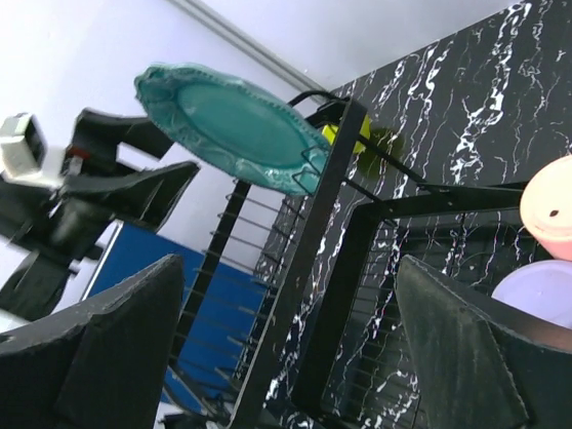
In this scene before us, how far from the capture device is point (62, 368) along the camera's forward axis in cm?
7.2

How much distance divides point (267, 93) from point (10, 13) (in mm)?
730

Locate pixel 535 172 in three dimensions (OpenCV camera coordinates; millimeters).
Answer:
(276, -46, 436)

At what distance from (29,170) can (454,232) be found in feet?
1.553

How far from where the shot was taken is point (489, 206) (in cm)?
43.5

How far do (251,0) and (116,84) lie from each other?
32.6 cm

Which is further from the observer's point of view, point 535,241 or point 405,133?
point 405,133

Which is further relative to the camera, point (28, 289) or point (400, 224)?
point (400, 224)

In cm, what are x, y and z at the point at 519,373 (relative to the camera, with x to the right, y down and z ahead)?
(3.9, 2.7, 6.7)

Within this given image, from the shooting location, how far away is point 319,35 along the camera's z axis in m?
0.833

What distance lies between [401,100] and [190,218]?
1.644ft

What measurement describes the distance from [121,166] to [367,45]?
0.574 meters

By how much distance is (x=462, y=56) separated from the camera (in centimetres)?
63.2

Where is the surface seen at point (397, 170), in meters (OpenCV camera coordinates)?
(0.180, -0.071, 0.647)

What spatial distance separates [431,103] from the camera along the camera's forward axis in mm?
649

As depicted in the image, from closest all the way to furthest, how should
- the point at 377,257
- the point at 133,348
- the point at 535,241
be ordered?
the point at 133,348 → the point at 535,241 → the point at 377,257

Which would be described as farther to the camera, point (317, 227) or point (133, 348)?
point (317, 227)

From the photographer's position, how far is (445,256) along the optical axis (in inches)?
19.31

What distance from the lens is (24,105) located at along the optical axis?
74.9 cm

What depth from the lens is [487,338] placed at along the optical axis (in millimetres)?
77

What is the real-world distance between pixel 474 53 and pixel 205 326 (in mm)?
668

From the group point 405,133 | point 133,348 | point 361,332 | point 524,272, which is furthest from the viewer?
point 405,133

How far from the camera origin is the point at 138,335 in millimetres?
106
